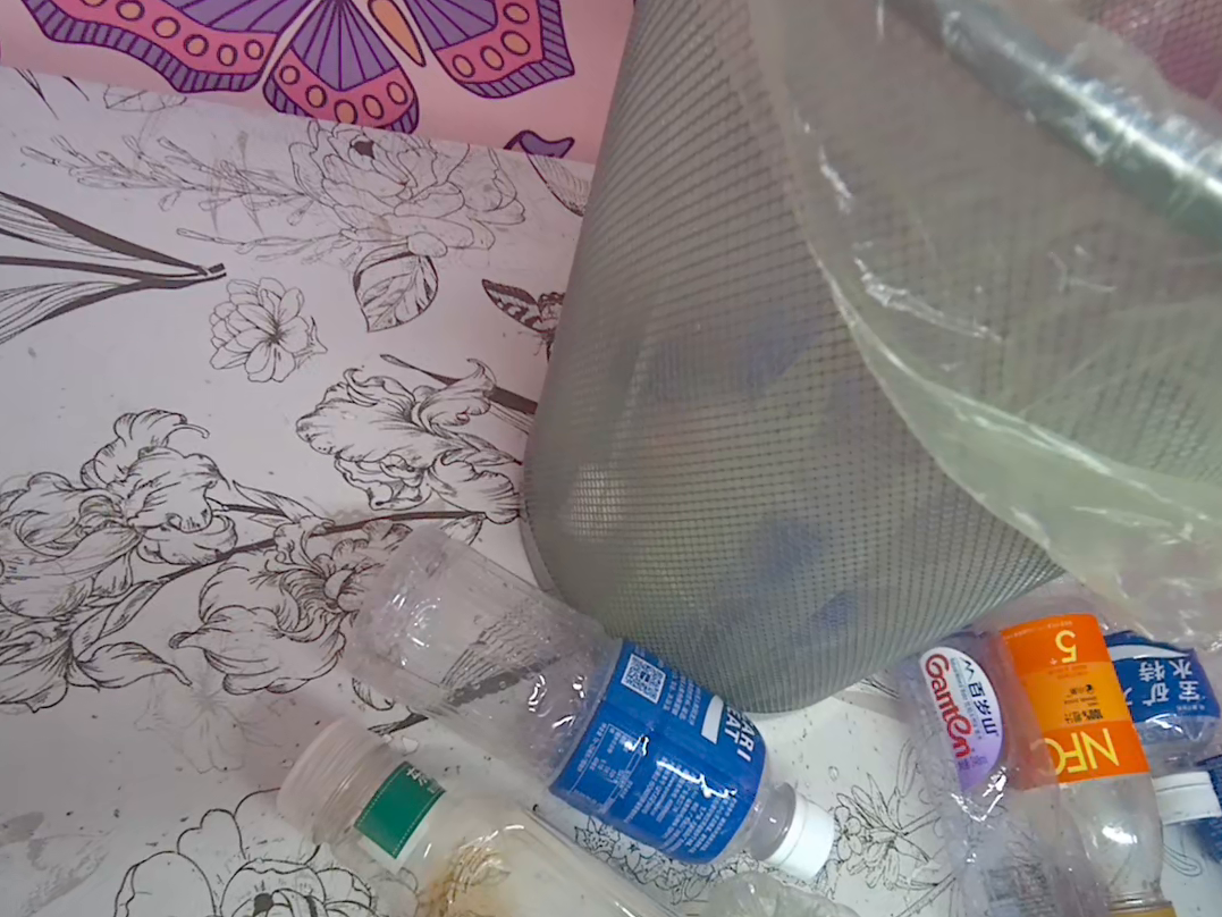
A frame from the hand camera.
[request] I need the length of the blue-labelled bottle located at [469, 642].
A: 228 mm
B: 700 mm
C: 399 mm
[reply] A: 228 mm
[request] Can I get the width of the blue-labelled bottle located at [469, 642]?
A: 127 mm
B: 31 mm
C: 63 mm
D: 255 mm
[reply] C: 63 mm
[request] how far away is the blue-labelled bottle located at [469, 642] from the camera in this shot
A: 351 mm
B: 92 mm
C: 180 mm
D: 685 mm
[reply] A: 351 mm
